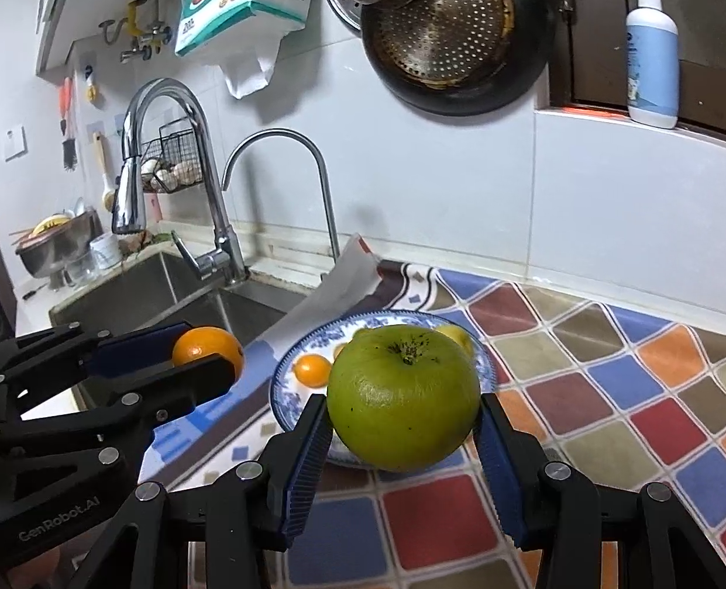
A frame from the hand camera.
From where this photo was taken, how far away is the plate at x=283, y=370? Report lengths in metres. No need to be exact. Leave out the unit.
0.37
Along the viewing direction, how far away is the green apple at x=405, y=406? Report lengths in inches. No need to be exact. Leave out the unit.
4
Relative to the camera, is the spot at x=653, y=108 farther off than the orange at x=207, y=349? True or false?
True
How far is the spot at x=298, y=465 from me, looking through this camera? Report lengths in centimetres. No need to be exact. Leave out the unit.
8
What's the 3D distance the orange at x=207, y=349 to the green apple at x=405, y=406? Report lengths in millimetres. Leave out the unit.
97
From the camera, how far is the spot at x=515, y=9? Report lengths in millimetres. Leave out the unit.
237
